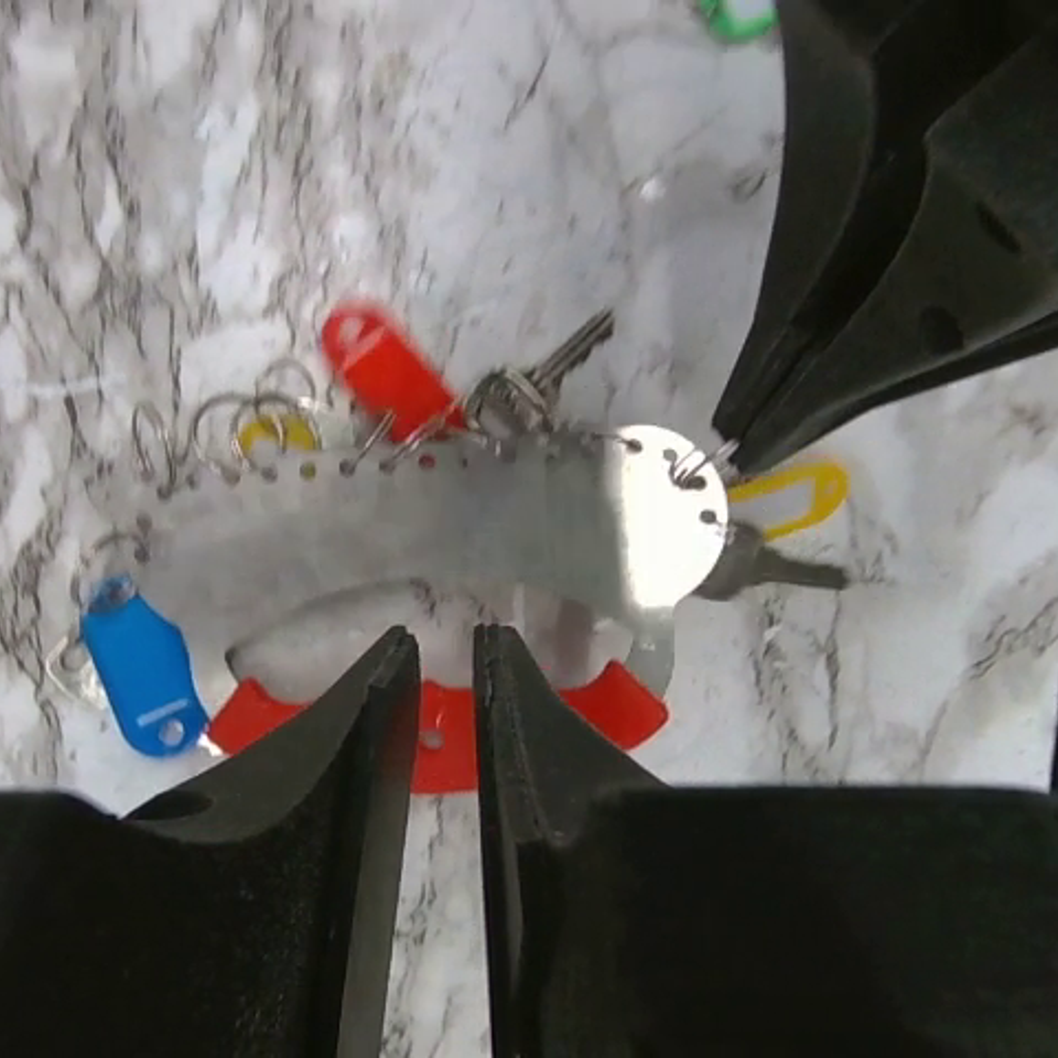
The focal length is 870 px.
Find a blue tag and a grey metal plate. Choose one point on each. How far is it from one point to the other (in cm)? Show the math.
Blue tag: at (137, 675), depth ≈ 22.2 cm
Grey metal plate: at (457, 519), depth ≈ 21.9 cm
Difference across the image ≈ 9.2 cm
Depth difference = 22.2 − 21.9 = 0.3 cm
Total distance = √(difference across the image² + depth difference²) = √(9.2² + 0.3²) = 9.2 cm
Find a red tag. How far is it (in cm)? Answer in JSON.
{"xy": [389, 371], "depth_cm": 23.4}
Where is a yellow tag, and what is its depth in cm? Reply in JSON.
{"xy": [794, 494], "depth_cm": 25.4}
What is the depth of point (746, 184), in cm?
25.2
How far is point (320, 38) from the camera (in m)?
0.234
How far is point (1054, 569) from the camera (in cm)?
26.7
